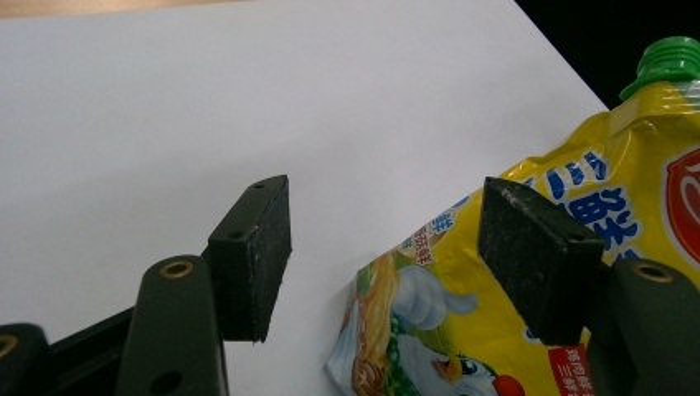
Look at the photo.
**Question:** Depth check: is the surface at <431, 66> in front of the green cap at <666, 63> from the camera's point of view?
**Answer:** no

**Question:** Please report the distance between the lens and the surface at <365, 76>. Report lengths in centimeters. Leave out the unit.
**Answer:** 32.4

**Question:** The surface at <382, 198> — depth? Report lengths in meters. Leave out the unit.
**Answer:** 0.270

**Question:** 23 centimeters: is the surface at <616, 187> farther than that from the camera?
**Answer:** no

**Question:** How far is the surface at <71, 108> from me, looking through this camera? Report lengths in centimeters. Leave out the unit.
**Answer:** 20.3

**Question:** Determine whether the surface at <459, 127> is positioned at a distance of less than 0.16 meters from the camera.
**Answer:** no

